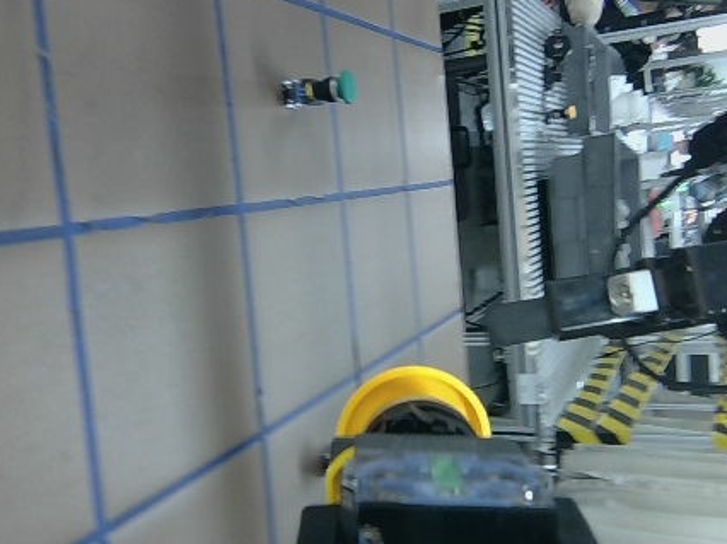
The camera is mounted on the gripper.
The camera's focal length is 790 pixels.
* **the spot at 308,387 depth value:** 93.8 cm
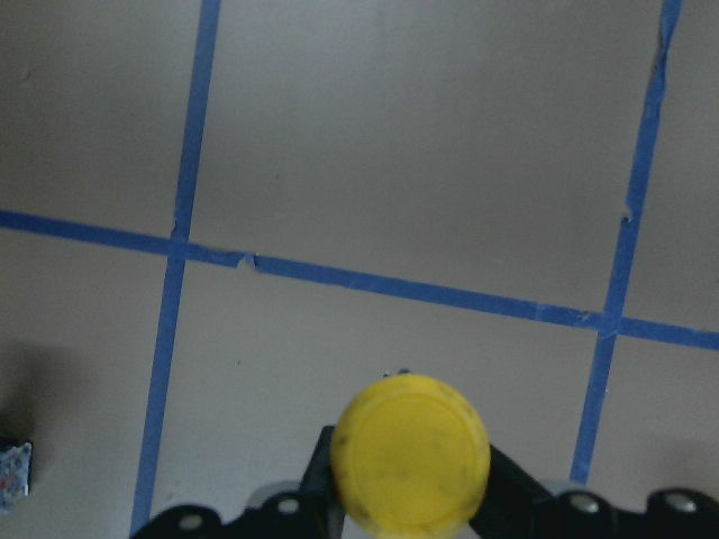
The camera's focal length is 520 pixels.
* **the spot at 161,502 depth value:** 30.0 cm
